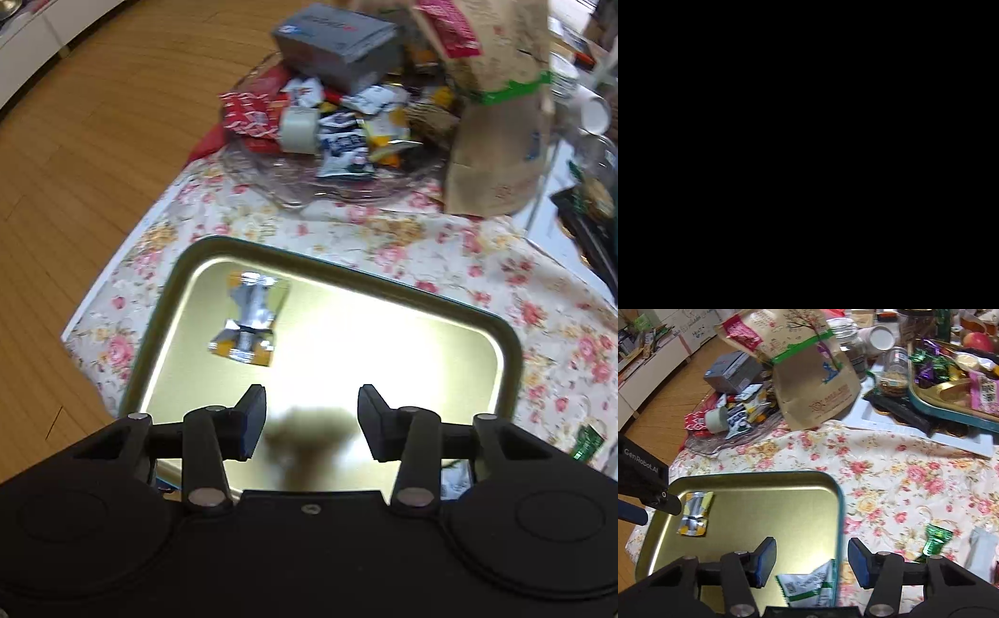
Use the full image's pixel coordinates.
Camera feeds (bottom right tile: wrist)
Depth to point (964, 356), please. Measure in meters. The z-distance from the camera to point (964, 356) is 0.304 meters.
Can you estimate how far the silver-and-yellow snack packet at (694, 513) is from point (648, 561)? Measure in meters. From point (648, 561) to the silver-and-yellow snack packet at (694, 513) it is 0.123 meters.
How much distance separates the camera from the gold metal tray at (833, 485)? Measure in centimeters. The gold metal tray at (833, 485) is at a depth of 30.6 centimeters.
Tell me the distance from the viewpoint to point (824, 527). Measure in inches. Point (824, 527) is at a depth of 11.3 inches.
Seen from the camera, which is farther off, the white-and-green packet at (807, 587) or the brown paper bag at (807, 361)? Depth comparison of the white-and-green packet at (807, 587) and the brown paper bag at (807, 361): the farther is the brown paper bag.
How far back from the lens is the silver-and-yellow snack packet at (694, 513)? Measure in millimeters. Along the camera's viewing axis, the silver-and-yellow snack packet at (694, 513) is 338 millimeters out.
